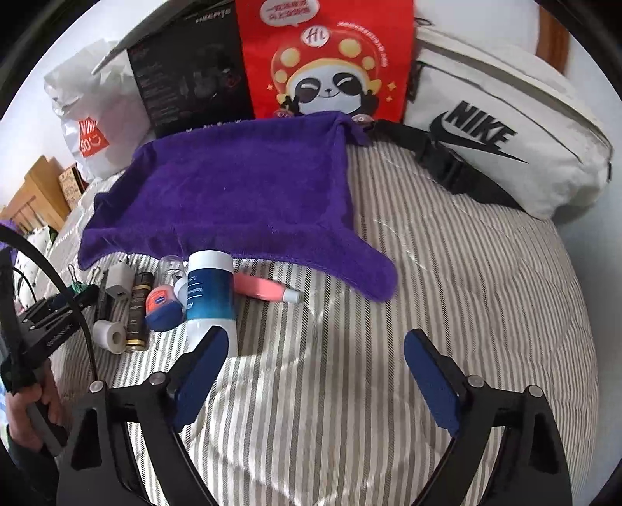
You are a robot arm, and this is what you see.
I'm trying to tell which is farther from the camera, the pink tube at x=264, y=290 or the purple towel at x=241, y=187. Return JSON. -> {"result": "purple towel"}
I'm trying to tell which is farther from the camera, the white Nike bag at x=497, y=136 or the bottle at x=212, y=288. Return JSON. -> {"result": "white Nike bag"}
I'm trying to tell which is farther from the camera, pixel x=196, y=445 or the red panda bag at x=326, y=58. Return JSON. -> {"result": "red panda bag at x=326, y=58"}
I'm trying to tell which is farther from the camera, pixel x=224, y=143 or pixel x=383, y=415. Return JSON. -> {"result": "pixel x=224, y=143"}
